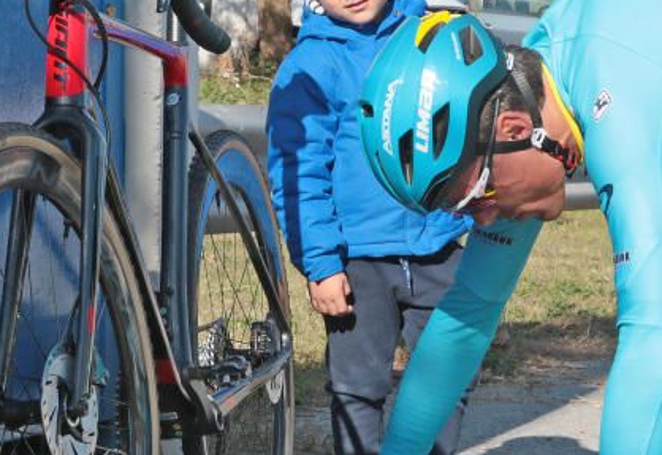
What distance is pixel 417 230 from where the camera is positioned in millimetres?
5066

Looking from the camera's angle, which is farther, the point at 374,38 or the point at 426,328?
the point at 374,38

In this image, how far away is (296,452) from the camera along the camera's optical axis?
638 centimetres

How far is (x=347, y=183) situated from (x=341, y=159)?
0.27ft

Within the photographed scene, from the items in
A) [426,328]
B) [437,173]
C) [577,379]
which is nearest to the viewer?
[437,173]

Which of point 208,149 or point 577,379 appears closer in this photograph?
point 208,149

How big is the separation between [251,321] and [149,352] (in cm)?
106

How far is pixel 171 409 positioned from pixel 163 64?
809mm

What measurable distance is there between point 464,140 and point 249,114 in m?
2.52

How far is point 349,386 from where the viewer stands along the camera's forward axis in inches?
200

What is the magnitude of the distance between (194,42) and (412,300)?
0.93 metres

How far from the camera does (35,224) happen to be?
159 inches

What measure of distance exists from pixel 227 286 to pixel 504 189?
1.57 metres

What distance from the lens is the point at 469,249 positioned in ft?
14.2

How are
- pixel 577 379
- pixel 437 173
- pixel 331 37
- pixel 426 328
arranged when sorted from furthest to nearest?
pixel 577 379 → pixel 331 37 → pixel 426 328 → pixel 437 173

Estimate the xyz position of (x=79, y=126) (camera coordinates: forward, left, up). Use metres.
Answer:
(3.90, 0.50, 0.20)

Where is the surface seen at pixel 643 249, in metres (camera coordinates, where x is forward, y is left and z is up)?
(3.66, -0.58, -0.04)

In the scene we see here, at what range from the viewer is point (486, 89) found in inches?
143

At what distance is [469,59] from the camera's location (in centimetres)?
365

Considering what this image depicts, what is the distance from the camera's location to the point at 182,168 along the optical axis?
4.56m

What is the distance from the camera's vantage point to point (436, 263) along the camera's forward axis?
5138 mm

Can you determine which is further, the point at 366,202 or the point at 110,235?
the point at 366,202

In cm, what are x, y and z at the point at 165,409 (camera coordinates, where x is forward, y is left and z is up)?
(441, 37, -41)
